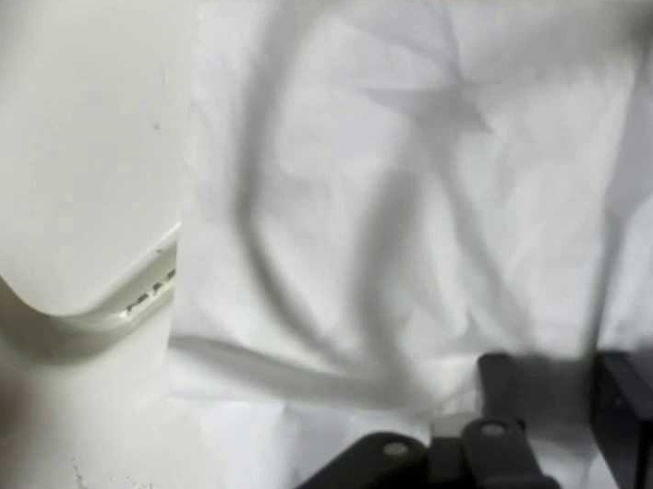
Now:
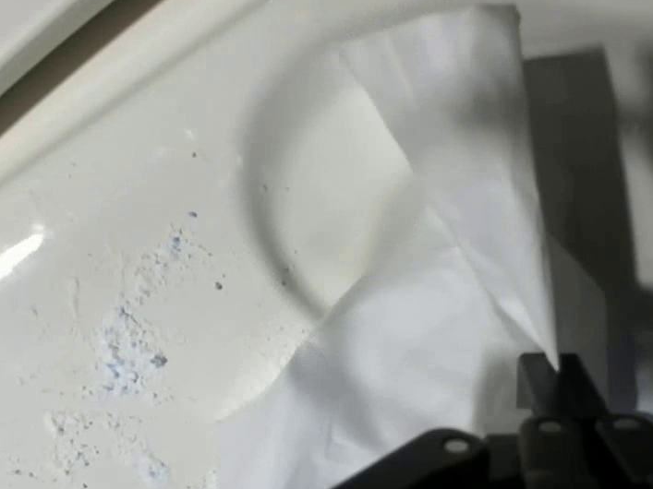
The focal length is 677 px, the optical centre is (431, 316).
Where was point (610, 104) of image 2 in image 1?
out of view
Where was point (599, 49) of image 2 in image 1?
out of view
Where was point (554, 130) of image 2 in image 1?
out of view
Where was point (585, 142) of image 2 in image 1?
out of view
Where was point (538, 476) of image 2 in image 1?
on the gripper
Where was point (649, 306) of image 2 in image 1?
out of view
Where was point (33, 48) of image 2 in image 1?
out of view
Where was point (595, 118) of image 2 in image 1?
out of view
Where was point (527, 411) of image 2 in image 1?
on the gripper
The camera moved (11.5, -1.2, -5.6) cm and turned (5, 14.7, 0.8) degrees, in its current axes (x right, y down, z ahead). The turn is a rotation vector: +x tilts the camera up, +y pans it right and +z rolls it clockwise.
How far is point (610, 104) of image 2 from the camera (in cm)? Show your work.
Match in image 1: out of view, so can't triangulate
Depth by eye ~ 23.7 cm
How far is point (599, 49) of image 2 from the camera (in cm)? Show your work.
Match in image 1: out of view, so can't triangulate
Depth by eye ~ 23.1 cm
